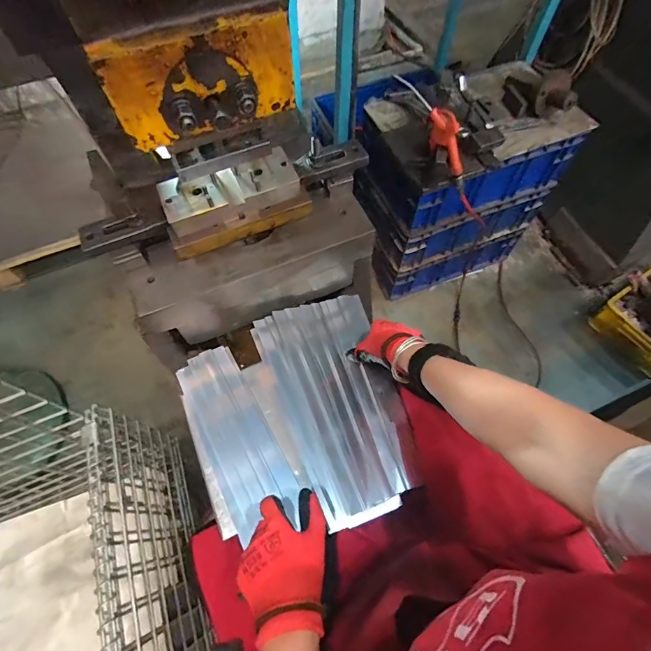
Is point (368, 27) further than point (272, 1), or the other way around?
point (368, 27)

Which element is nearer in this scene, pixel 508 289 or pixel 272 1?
pixel 272 1

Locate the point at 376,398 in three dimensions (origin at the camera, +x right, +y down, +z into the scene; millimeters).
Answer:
(79, 113, 600)

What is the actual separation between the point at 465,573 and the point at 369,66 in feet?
6.245

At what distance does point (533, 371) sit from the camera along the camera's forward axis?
114.1cm

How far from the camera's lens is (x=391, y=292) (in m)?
1.258

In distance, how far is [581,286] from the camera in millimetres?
1293

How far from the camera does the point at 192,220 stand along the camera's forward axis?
0.533 metres

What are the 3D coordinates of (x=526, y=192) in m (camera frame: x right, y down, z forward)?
(0.545, -0.361, 1.057)

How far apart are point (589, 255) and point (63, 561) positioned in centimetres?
166.6

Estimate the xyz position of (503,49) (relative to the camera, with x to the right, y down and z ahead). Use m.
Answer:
(0.633, -0.981, 1.386)

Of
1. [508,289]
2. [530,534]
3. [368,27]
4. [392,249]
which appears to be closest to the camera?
[530,534]

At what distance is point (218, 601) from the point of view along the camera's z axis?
536 millimetres

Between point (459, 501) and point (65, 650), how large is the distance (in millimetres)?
890

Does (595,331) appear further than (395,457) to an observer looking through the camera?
Yes

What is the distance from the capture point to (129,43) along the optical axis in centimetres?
31.0

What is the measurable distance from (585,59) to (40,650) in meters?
1.938

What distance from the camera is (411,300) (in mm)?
1171

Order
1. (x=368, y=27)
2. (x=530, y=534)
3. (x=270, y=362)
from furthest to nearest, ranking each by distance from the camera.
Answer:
(x=368, y=27) > (x=270, y=362) > (x=530, y=534)

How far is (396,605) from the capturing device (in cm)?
34.3

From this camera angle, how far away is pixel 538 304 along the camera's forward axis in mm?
1188

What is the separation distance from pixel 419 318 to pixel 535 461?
817mm

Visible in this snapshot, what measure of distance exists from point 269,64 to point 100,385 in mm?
1154
